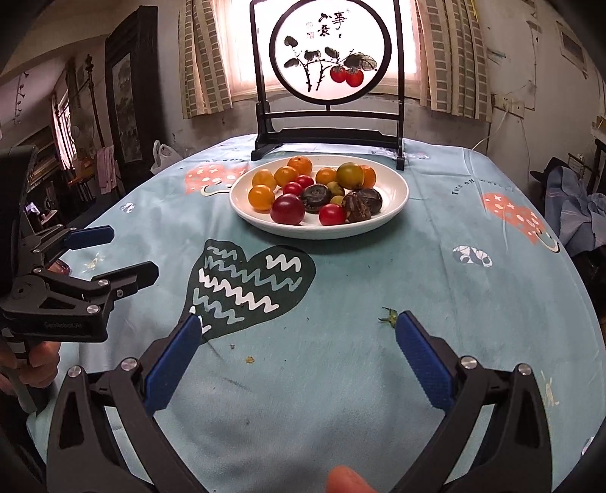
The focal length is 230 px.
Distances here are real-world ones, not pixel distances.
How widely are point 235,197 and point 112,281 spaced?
0.224m

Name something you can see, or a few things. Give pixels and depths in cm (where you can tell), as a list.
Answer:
- black-framed round painted screen (328,57): 39.3 cm
- green stem scrap (391,317)
- white plate (394,212): 24.0 cm
- dark plum (287,209): 26.1 cm

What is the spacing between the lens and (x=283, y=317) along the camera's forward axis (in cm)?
19.1

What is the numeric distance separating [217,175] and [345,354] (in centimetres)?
43.5

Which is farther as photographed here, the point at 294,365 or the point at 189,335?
the point at 294,365

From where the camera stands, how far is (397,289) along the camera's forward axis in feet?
0.649

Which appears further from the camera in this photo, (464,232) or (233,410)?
(464,232)

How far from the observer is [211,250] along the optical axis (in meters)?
0.270

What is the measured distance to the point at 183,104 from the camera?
3.387 ft

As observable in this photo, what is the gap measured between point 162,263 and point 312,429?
0.821 ft

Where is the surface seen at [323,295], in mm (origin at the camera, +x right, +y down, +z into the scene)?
(21, 43, 205)

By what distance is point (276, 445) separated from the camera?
10.7 cm

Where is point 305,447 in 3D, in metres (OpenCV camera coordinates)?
(0.004, 0.123, 0.105)

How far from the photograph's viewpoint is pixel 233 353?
0.166 metres

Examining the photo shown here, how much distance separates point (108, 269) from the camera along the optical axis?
25.7 centimetres

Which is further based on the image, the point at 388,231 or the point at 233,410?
the point at 388,231

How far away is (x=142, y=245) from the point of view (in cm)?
29.2

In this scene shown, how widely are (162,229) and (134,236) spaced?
5.9 cm
